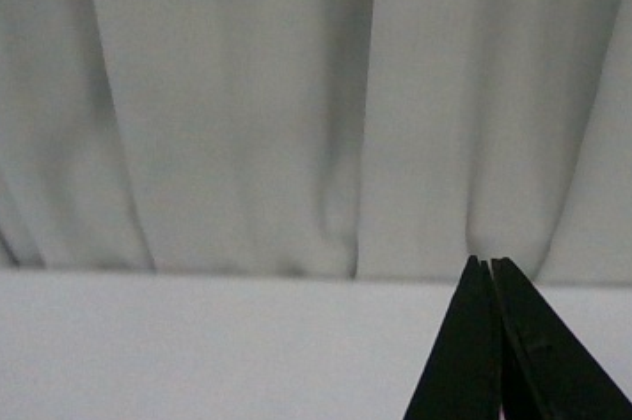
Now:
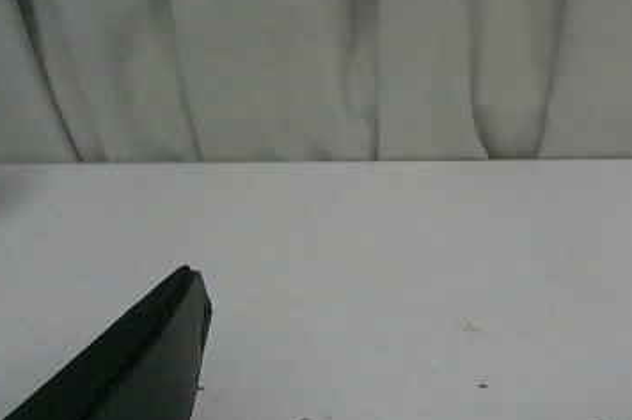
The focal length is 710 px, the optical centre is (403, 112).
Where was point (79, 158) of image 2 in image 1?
[14, 263]
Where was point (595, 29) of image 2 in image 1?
[616, 165]
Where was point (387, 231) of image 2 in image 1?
[363, 380]
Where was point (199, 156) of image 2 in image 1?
[152, 266]
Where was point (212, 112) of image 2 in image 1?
[165, 226]
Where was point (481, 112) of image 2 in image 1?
[477, 236]
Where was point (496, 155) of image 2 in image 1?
hidden
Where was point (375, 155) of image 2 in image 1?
[353, 271]
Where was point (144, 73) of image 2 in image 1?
[86, 181]
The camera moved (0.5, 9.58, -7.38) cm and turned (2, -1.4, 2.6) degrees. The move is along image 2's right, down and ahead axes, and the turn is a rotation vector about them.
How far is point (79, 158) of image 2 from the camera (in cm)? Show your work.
Match in image 1: (14, 263)
Lens distortion: small
Corrected for the turn = (14, 263) rotated by (-2, 1.4, -2.6) degrees = (41, 304)
Disparity in y = 304 - 158 = 146 px
Pixels from centre = 304 - 112 = 192 px
Depth = (focal length · move down - pixels from centre · move ahead) / disparity = (710 · 9.58 - 192 · (-7.38)) / 146 = (6801.8 - (-1416.96)) / 146 = 8218.76 / 146 = 56.3 cm
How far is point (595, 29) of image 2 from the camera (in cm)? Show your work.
Match in image 1: (616, 165)
Lens distortion: small
Corrected for the turn = (616, 165) rotated by (-2, 1.4, -2.6) degrees = (639, 180)
Disparity in y = 180 - 29 = 151 px
Pixels from centre = 180 - 112 = 68 px
Depth = (focal length · move down - pixels from centre · move ahead) / disparity = (710 · 9.58 - 68 · (-7.38)) / 151 = (6801.8 - (-501.84)) / 151 = 7303.64 / 151 = 48.4 cm
